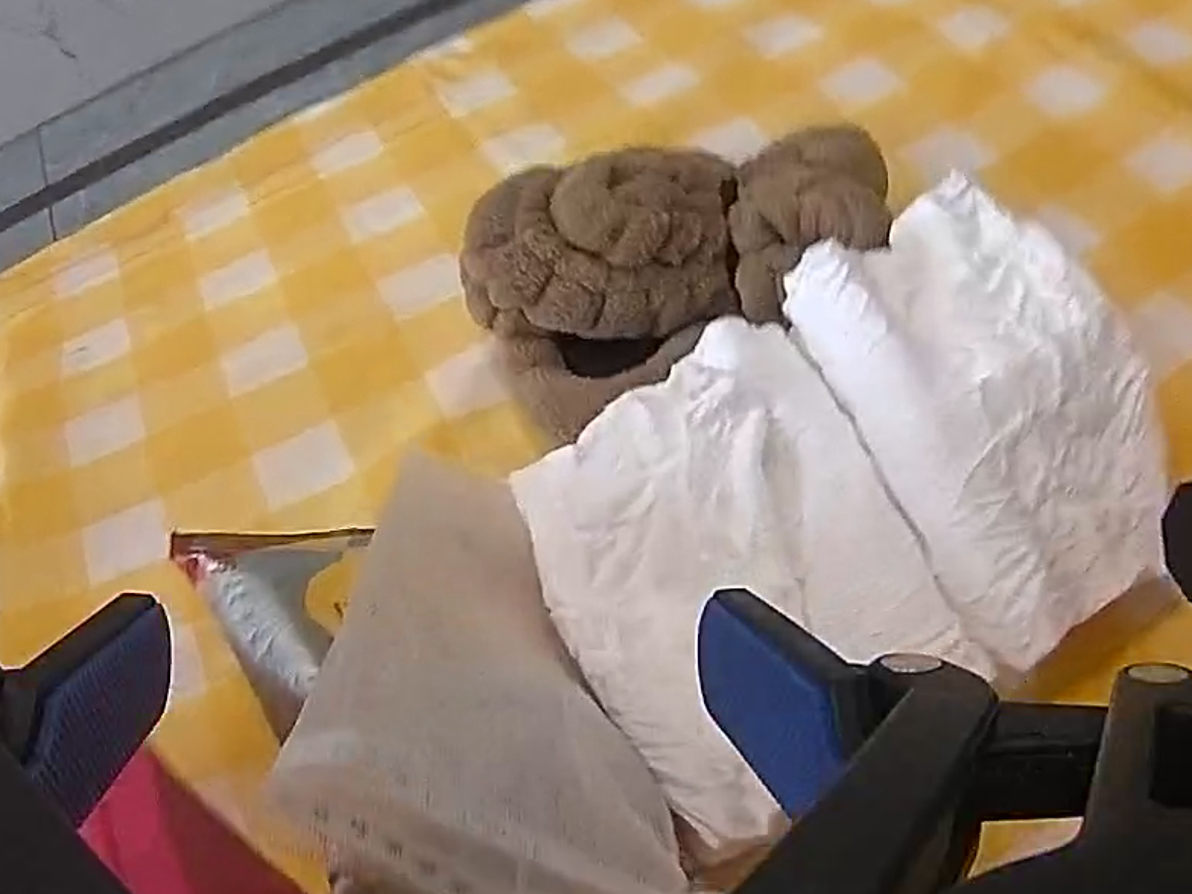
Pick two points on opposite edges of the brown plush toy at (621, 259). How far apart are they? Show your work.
True span ≈ 12.4 cm
Opposite edges: (492, 335), (850, 127)
Span in pixels = √((850 - 492)² + (335 - 127)²) = 414 px
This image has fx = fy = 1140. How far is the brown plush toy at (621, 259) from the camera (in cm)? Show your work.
Distance = focal length × true span / span in pixels = 1140 × 12.4 / 414 = 34.1 cm
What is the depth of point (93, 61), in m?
1.532
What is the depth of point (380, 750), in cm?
18.2
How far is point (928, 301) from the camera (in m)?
0.240
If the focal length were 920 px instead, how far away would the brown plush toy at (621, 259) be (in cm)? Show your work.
Distance = focal length × true span / span in pixels = 920 × 12.4 / 414 = 27.6 cm
